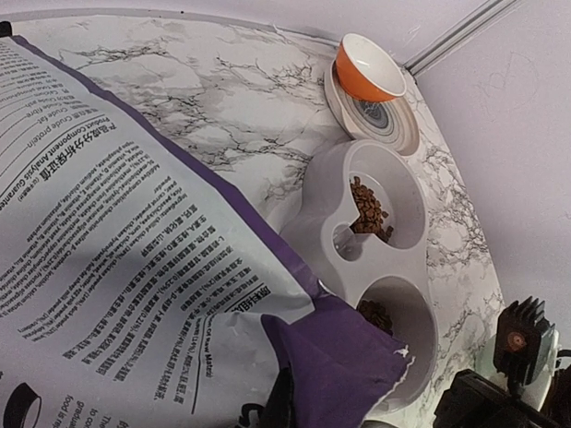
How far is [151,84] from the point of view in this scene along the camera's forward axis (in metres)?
0.28

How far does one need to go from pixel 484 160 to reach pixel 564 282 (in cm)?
31.5

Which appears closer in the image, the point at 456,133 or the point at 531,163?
the point at 531,163

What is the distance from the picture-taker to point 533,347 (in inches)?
5.16

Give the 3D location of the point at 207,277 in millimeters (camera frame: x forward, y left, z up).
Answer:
(118, 31, -25)

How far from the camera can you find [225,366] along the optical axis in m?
0.09

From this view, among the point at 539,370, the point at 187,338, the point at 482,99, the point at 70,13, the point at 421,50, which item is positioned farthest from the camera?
the point at 421,50

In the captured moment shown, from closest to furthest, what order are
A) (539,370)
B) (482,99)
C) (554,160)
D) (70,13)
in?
(539,370)
(70,13)
(554,160)
(482,99)

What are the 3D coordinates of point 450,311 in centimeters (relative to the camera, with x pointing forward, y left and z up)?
(39.7, -24.1, -14.2)

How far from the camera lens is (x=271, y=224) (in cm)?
29.3

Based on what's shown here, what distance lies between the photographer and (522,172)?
1.645 ft

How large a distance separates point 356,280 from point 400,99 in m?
0.37

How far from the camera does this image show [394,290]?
301 mm

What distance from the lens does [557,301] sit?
0.45 m

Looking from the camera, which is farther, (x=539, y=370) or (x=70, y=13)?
(x=70, y=13)

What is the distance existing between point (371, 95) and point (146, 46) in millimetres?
289

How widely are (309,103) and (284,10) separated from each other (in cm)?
17.9

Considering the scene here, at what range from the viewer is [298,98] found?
377mm

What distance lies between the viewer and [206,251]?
0.388ft

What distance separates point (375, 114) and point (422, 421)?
432mm

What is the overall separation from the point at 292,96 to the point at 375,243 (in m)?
0.21

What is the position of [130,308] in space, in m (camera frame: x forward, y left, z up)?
(0.105, 0.059, -0.036)

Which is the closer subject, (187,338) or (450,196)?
(187,338)
